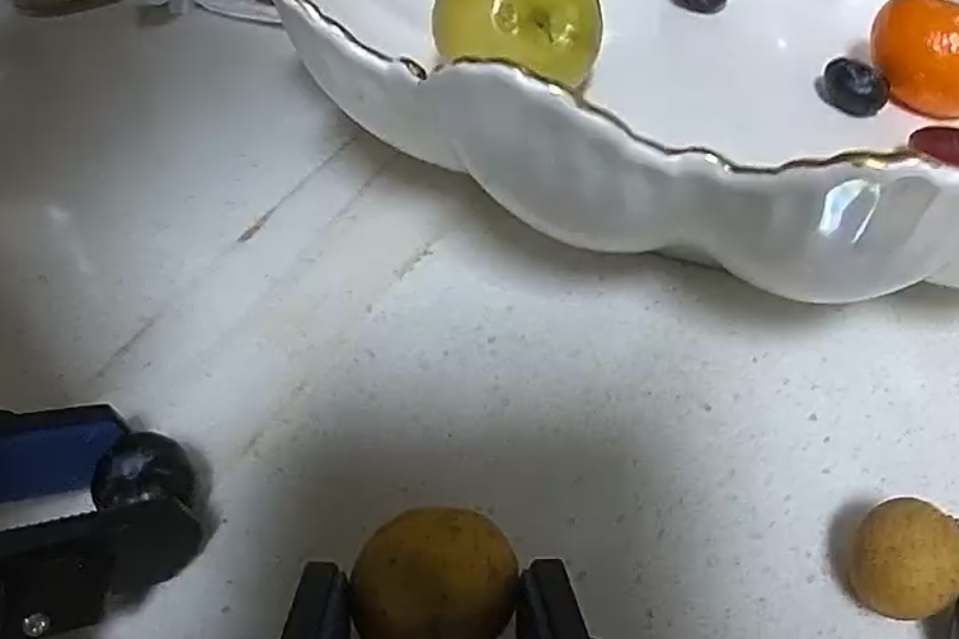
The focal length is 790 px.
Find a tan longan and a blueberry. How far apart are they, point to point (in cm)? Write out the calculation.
Tan longan: at (435, 582), depth ≈ 11.4 cm
Blueberry: at (856, 87), depth ≈ 20.4 cm
Offset in the image plane ≈ 17.6 cm
Depth offset = 20.4 - 11.4 = 9.0 cm
Distance = √(offset in the image plane² + depth offset²) = √(17.6² + 9.0²) = 19.8 cm
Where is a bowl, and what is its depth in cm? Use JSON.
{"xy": [739, 224], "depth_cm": 12.5}
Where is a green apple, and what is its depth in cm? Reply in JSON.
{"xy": [517, 17], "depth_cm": 19.2}
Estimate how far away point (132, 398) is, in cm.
17.7
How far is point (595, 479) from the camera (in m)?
0.151
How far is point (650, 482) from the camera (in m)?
0.149
